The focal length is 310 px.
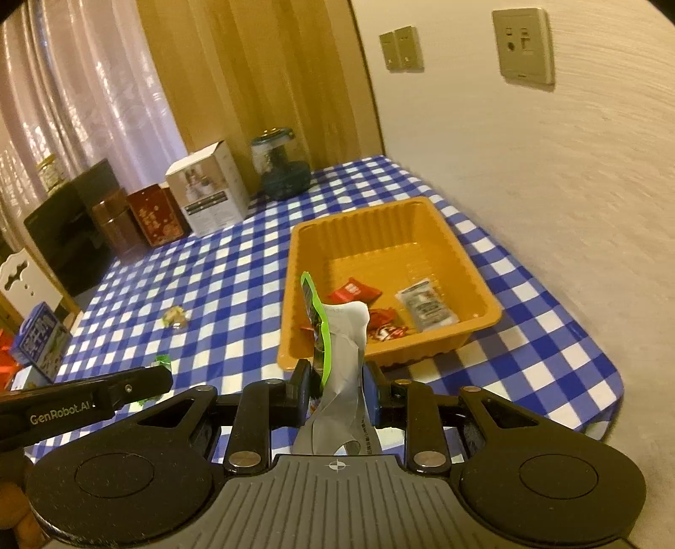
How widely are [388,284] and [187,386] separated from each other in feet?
1.006

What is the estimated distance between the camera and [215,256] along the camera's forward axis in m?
0.622

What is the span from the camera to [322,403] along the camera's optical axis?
0.406 ft

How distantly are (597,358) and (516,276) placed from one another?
0.160 meters

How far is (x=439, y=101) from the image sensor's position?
440 mm

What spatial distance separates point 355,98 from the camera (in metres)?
0.713

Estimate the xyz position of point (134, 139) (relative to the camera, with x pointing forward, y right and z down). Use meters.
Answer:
(1.282, -1.059, -0.807)

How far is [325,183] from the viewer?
2.469 feet

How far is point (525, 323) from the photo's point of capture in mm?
316

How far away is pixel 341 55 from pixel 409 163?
0.337 m

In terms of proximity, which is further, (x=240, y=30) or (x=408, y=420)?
(x=240, y=30)

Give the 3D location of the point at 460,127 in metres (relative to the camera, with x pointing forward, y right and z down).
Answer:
(0.419, 0.196, -0.258)

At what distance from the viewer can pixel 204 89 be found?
61.4 centimetres

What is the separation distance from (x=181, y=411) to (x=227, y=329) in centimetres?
38.3

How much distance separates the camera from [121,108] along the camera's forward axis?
115.5 cm

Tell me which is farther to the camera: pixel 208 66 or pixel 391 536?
pixel 208 66

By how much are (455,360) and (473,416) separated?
0.854ft

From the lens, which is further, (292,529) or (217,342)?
(217,342)

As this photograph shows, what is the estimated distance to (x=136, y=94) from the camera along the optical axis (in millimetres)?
1146

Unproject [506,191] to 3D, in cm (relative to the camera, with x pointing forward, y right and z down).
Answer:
(37.1, 23.5, -13.8)

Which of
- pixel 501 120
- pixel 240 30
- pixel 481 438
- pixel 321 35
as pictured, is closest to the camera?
pixel 481 438

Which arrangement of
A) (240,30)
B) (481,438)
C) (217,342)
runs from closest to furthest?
(481,438) < (217,342) < (240,30)

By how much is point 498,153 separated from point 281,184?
496 mm
